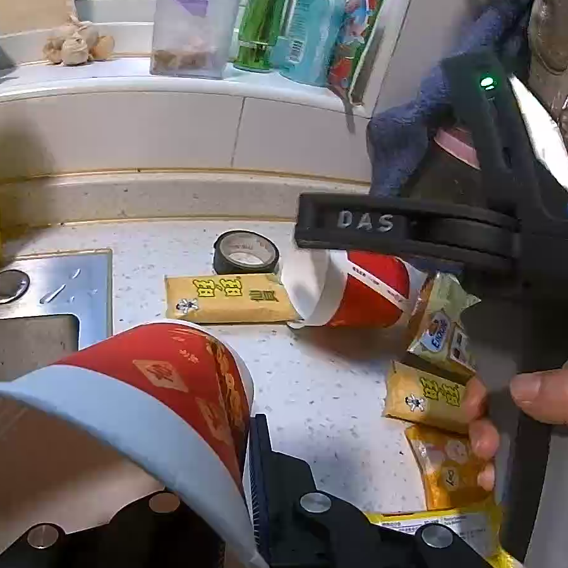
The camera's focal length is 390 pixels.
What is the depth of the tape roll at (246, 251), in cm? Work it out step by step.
Real size ≈ 5.1 cm
Opposite edges: (213, 252), (278, 252)
Apparent size = 278 − 213 = 65 px
Depth = focal length × real size / apparent size = 390 × 5.1 / 65 = 30.6 cm
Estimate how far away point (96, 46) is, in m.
0.268
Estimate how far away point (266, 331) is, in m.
0.262
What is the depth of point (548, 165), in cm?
8.7
